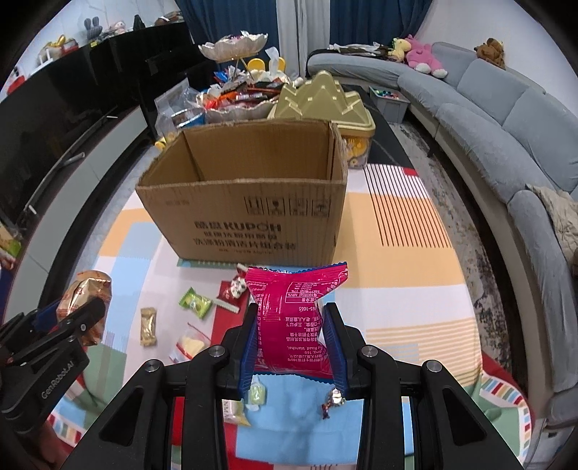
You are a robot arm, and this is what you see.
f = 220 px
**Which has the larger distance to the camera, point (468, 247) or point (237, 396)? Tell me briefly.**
Probably point (468, 247).

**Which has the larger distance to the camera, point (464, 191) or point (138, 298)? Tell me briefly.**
Probably point (464, 191).

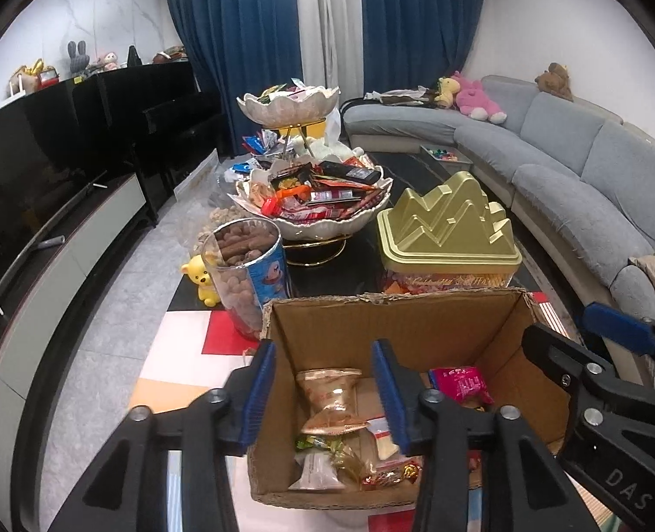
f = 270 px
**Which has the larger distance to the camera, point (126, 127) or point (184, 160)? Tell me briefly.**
Probably point (184, 160).

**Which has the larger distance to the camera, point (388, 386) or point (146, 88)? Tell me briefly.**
Probably point (146, 88).

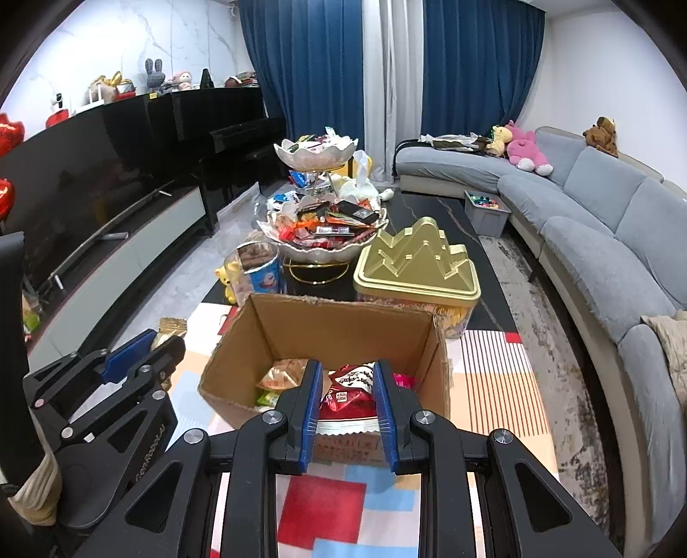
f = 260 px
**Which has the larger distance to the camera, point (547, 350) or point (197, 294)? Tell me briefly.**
Probably point (197, 294).

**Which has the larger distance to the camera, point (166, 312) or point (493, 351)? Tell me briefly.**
Probably point (166, 312).

